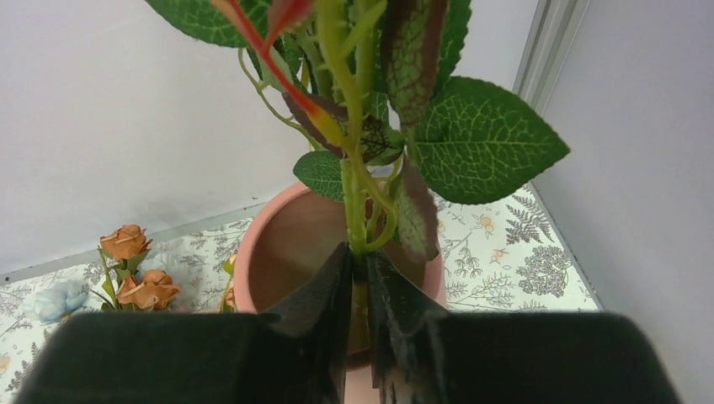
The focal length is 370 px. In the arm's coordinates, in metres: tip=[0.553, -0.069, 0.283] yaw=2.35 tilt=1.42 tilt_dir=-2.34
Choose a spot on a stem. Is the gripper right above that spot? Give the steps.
Stem: pixel (349, 185)
Spot straight below the gripper: (358, 251)
Offset right in the picture ≈ 0.004 m
Offset up in the picture ≈ 0.003 m
Picture right, in the arm's axes = (cos(yaw), sin(yaw)) = (cos(2.35), sin(2.35)) = (-0.703, 0.711)
Picture up, in the arm's axes = (-sin(yaw), cos(yaw)) = (-0.711, -0.703)
Move = offset right · picture right + offset up · picture up = 0.004 · (-0.703, 0.711) + 0.003 · (-0.711, -0.703) = (-0.005, 0.001) m
New position = tip + move = (0.553, -0.069) + (-0.005, 0.001) = (0.548, -0.068) m
Length of the move = √((-0.005)² + 0.001²) = 0.005 m
Lined up (within 0.02 m)? 0.005 < 0.02, so yes
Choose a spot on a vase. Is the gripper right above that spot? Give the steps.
Vase: pixel (253, 252)
Spot straight below the gripper: (358, 251)
Offset right in the picture ≈ -0.047 m
Offset up in the picture ≈ 0.003 m
Picture right, in the arm's axes = (cos(yaw), sin(yaw)) = (cos(2.35), sin(2.35)) = (-0.703, 0.711)
Picture up, in the arm's axes = (-sin(yaw), cos(yaw)) = (-0.711, -0.703)
Move = offset right · picture right + offset up · picture up = -0.047 · (-0.703, 0.711) + 0.003 · (-0.711, -0.703) = (0.031, -0.036) m
New position = tip + move = (0.553, -0.069) + (0.031, -0.036) = (0.584, -0.105) m
Length of the move = √(0.031² + (-0.036)²) = 0.048 m
Lined up (within 0.02 m)? 0.048 ≥ 0.02, so no
